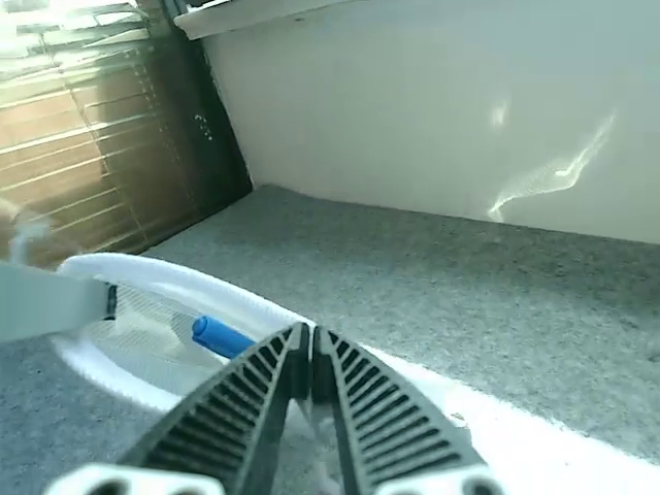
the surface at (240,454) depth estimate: 8.4cm
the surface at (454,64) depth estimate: 43.8cm
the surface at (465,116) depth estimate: 45.9cm
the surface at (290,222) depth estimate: 62.0cm
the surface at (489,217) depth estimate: 49.9cm
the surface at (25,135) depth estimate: 57.1cm
